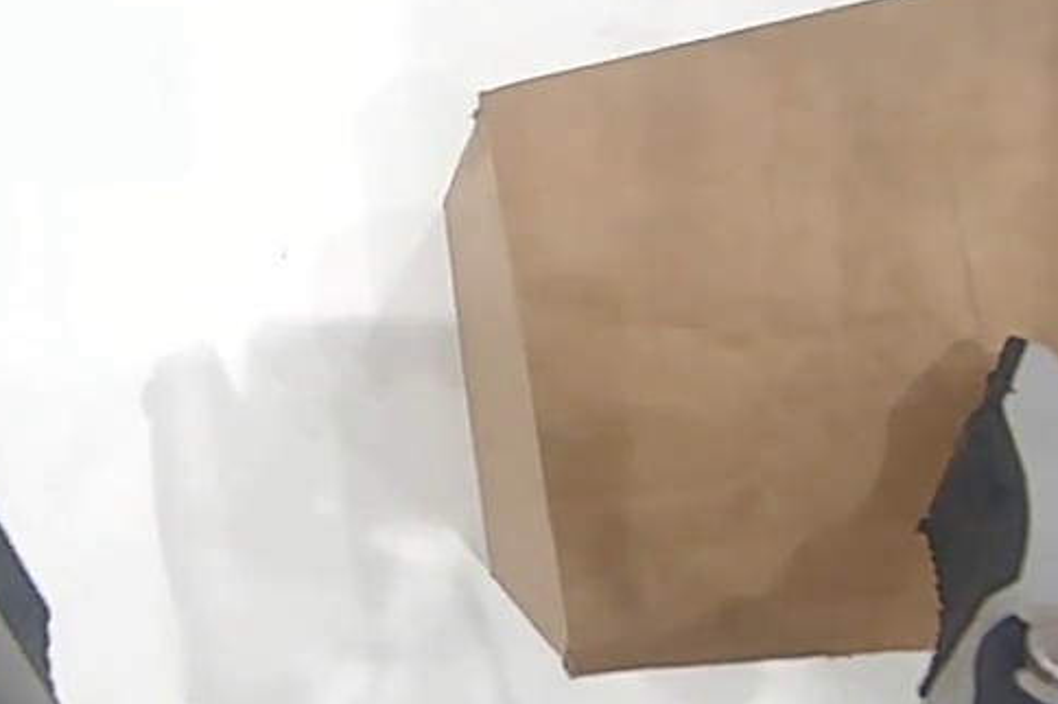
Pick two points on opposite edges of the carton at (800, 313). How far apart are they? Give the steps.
Physical span ≈ 8.1 cm
Opposite edges: (747, 28), (864, 651)
Apparent span = sqrt((864 - 747)^2 + (651 - 28)^2) = 634 px
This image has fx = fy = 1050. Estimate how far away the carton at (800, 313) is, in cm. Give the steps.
Depth = focal length * physical span / apparent span = 1050 * 8.1 / 634 = 13.4 cm
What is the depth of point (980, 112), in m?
0.13
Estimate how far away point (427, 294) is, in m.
0.22
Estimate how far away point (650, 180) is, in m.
0.14
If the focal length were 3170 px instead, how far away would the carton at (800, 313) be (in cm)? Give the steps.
Depth = focal length * physical span / apparent span = 3170 * 8.1 / 634 = 40.5 cm
